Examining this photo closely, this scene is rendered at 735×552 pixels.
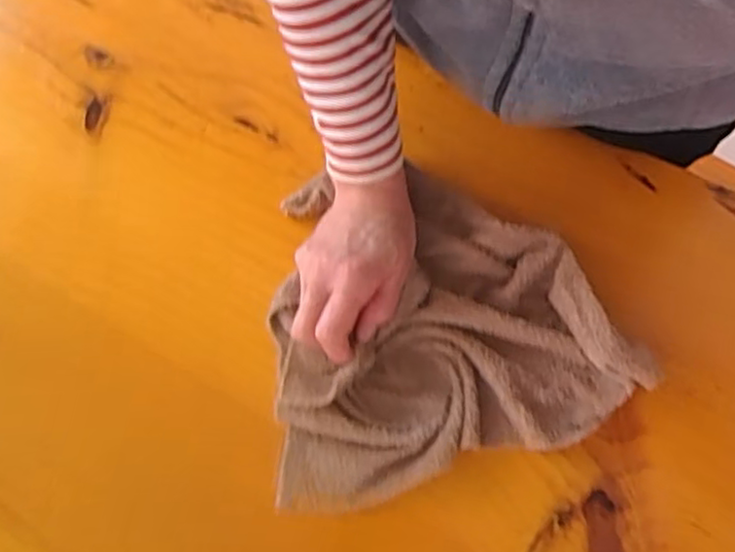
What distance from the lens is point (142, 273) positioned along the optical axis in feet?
1.805

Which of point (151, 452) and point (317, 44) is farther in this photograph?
point (151, 452)

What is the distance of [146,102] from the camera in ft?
1.974

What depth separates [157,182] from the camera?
57.6 cm

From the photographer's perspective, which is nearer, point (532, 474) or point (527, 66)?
point (527, 66)

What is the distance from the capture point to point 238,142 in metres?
0.584

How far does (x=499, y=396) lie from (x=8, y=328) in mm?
378

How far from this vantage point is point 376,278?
1.523 feet

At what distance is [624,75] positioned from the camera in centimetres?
36.0

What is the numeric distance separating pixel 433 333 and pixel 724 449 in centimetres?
21.5

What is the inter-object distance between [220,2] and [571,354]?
461 millimetres

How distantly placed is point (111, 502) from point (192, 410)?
0.269 feet

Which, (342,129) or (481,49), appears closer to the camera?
(481,49)

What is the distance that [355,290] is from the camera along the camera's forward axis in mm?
456

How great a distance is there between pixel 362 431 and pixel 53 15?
51.3 cm

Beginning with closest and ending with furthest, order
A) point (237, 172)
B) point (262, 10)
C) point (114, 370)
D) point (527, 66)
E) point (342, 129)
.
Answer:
point (527, 66), point (342, 129), point (114, 370), point (237, 172), point (262, 10)

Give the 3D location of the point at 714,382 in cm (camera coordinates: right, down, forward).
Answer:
(24.9, 7.6, 48.4)

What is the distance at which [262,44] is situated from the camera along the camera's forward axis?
62.4cm

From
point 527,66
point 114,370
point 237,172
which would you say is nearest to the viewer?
point 527,66

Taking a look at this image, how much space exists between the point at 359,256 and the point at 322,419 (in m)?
0.117

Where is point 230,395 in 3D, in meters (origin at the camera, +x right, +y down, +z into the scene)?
(-0.102, 0.089, 0.505)

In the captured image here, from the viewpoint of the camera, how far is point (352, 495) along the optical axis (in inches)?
18.14

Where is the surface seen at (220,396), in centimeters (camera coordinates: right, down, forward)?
(-11.0, 9.0, 50.5)
